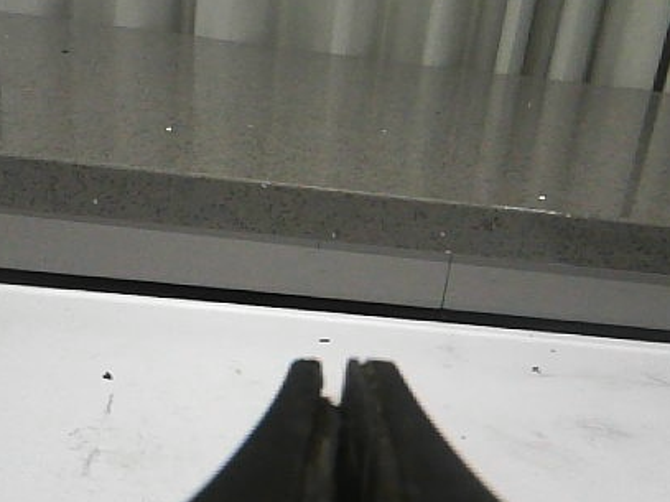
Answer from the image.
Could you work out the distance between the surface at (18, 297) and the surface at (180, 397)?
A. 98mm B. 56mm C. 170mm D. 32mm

C. 170mm

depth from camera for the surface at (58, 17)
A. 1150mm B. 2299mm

A. 1150mm

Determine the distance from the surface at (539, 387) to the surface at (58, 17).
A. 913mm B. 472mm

A. 913mm

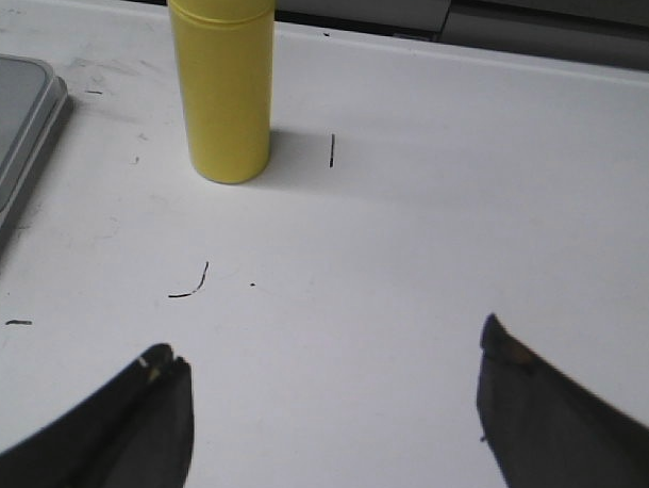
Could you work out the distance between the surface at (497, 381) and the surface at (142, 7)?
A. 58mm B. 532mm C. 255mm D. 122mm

B. 532mm

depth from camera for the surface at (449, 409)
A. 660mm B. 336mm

B. 336mm

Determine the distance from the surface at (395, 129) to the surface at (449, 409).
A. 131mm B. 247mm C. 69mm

B. 247mm

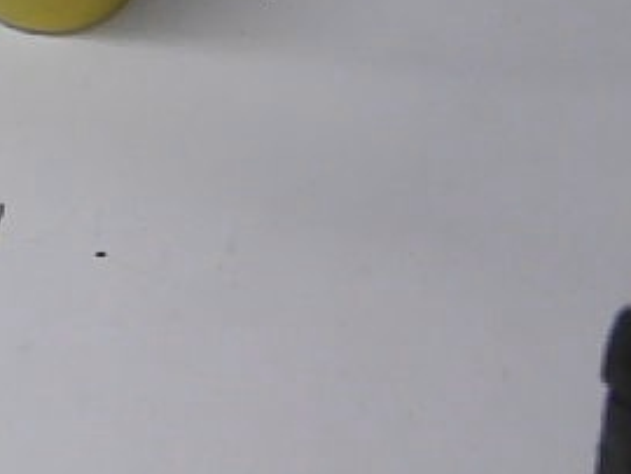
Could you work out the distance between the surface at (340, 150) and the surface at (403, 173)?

23mm

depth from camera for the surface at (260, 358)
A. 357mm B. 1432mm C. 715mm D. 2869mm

A. 357mm

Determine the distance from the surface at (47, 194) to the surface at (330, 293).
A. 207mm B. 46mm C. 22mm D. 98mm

D. 98mm

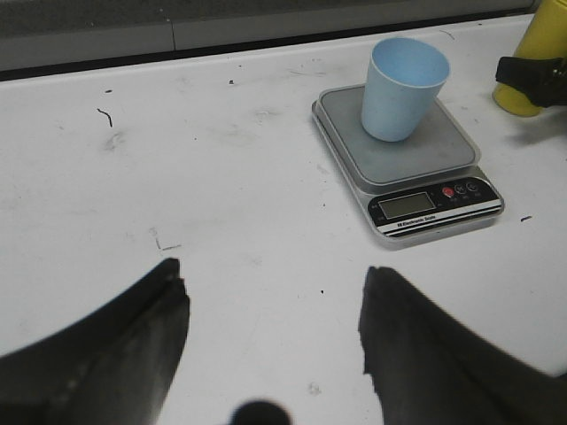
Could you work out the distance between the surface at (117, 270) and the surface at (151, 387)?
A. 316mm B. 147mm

A. 316mm

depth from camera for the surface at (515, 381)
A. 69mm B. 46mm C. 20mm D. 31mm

A. 69mm

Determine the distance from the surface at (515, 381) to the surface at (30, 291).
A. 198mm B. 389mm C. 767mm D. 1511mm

B. 389mm

